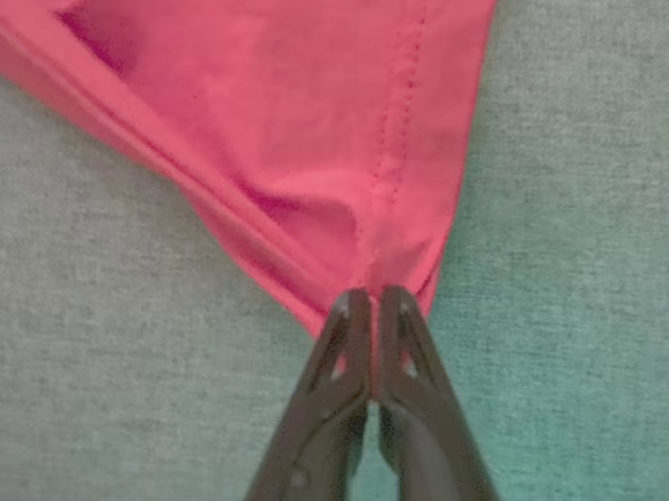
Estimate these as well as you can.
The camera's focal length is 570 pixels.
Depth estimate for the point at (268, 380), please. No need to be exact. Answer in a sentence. Along the camera's viewing axis, the point at (268, 380) is 147 millimetres out.
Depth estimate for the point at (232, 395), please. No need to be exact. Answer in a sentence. Along the camera's viewing axis, the point at (232, 395) is 147 millimetres out.
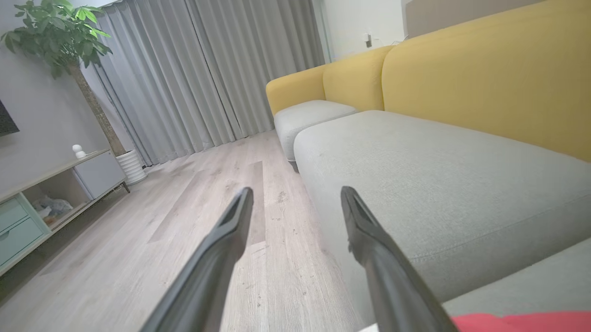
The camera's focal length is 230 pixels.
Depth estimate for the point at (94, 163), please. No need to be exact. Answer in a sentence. Along the camera's viewing axis, the point at (94, 163) is 1952 millimetres out.
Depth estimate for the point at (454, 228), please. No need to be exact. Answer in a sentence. Along the camera's viewing axis, the point at (454, 228) is 390 millimetres out.
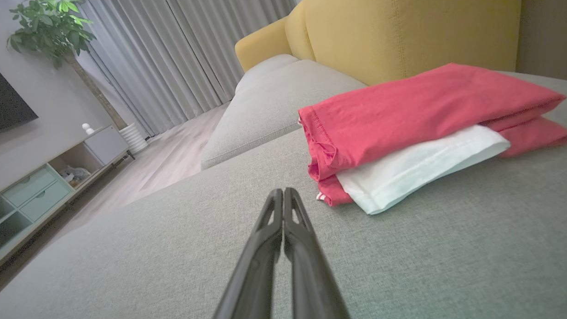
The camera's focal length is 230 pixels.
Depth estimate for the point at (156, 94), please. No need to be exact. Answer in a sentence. Along the camera's viewing axis, the point at (156, 94) is 3535 millimetres out.
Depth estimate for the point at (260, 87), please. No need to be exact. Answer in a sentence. Along the camera's viewing axis, the point at (260, 87) is 1076 millimetres out.
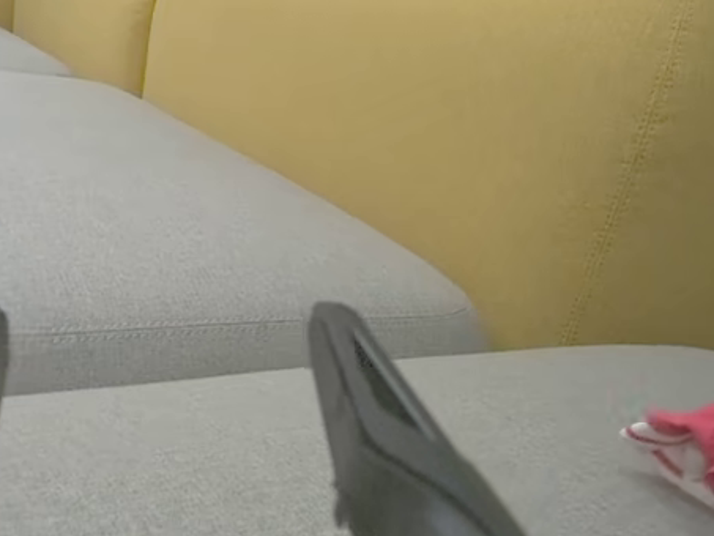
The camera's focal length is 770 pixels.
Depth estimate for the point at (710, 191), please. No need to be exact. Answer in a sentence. Along the camera's viewing axis, the point at (710, 191) is 752 millimetres out.
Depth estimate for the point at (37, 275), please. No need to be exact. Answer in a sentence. Along the camera's viewing axis, the point at (37, 275) is 525 millimetres out.
